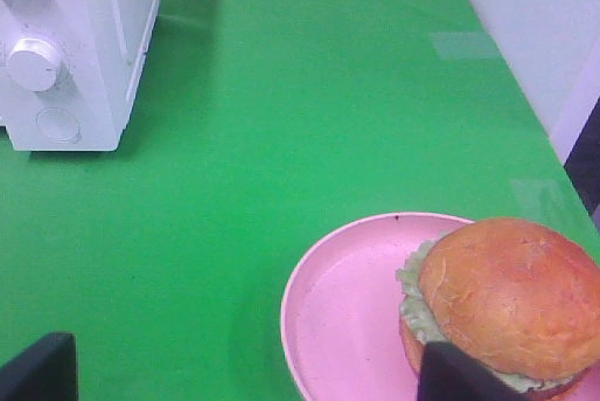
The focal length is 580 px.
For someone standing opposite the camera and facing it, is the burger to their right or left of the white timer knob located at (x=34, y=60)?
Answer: left
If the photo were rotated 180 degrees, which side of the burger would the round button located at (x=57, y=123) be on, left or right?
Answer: right
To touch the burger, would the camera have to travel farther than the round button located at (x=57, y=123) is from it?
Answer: no
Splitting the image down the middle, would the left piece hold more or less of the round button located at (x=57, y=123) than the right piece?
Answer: more
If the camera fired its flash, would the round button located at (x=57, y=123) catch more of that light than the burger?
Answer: no
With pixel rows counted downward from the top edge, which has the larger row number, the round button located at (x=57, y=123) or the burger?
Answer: the burger
